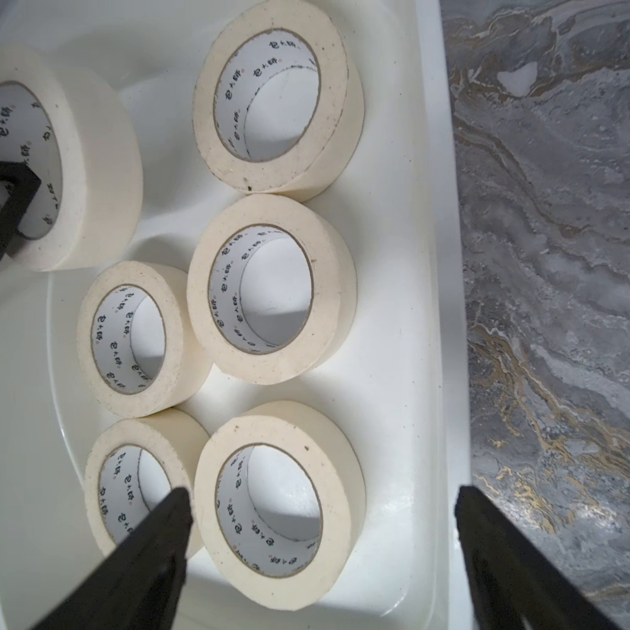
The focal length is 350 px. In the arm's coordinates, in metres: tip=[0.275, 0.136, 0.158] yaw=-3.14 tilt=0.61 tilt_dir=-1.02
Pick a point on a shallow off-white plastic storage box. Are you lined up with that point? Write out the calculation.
Shallow off-white plastic storage box: at (390, 386)
Where the gripper would land, going straight down: (406, 403)
Error right in the image ≈ -0.010 m
Error up in the image ≈ 0.009 m
Image right, in the arm's axes = (cos(yaw), sin(yaw)) = (cos(-3.14), sin(-3.14)) = (-1.000, -0.002)
Image up, in the arm's axes = (-sin(yaw), cos(yaw)) = (0.002, -1.000)
Move = error right × image right + error up × image up = -0.010 × (-1.000, -0.002) + 0.009 × (0.002, -1.000) = (0.010, -0.009) m
Goal = tip + move = (0.275, 0.136) + (0.010, -0.009) = (0.285, 0.127) m
Distance to move = √(0.010² + (-0.009)²) = 0.013 m
Lined up (within 0.02 m)? 0.013 < 0.02, so yes
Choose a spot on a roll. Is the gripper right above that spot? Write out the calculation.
Roll: at (47, 116)
Where the gripper would land, going straight down: (406, 403)
Error right in the image ≈ -0.198 m
Error up in the image ≈ 0.161 m
Image right, in the arm's axes = (cos(yaw), sin(yaw)) = (cos(-3.14), sin(-3.14)) = (-1.000, -0.002)
Image up, in the arm's axes = (-sin(yaw), cos(yaw)) = (0.002, -1.000)
Move = error right × image right + error up × image up = -0.198 × (-1.000, -0.002) + 0.161 × (0.002, -1.000) = (0.198, -0.161) m
Goal = tip + move = (0.275, 0.136) + (0.198, -0.161) = (0.473, -0.025) m
Distance to move = √(0.198² + (-0.161)²) = 0.255 m
Lined up (within 0.02 m)? 0.255 ≥ 0.02, so no
